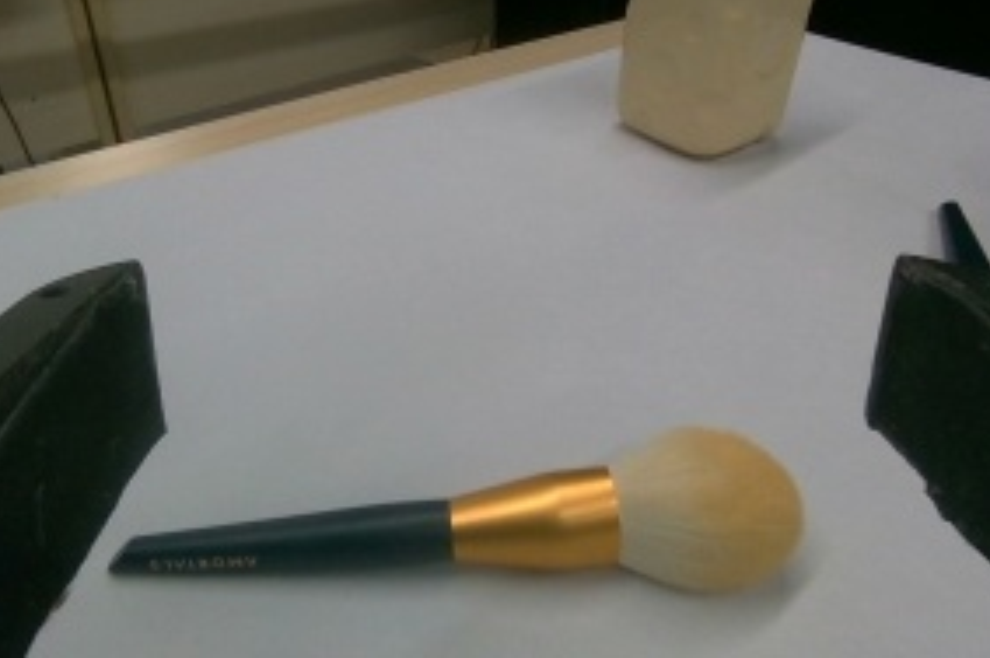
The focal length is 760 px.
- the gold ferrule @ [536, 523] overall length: 0.045 meters
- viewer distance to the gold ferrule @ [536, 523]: 0.208 meters
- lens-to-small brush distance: 0.198 meters
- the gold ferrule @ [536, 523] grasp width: 0.024 meters
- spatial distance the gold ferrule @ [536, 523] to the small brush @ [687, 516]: 0.040 meters
